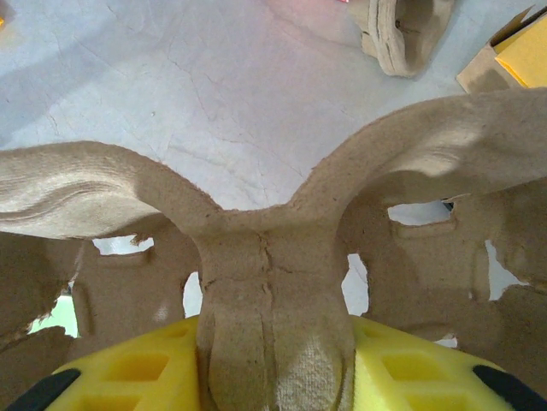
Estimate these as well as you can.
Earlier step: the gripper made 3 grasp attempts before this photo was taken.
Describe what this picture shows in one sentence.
A close-up of a brown molded pulp carrier with yellow gripper fingers on either side of its middle section, above a pale grey surface with other brown and yellow items near the top edge.
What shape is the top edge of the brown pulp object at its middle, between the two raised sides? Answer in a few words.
A dip, like a wide V
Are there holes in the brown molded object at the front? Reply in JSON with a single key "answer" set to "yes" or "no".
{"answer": "yes"}
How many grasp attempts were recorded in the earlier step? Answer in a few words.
3 grasp attempts
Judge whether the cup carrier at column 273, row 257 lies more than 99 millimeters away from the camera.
No.
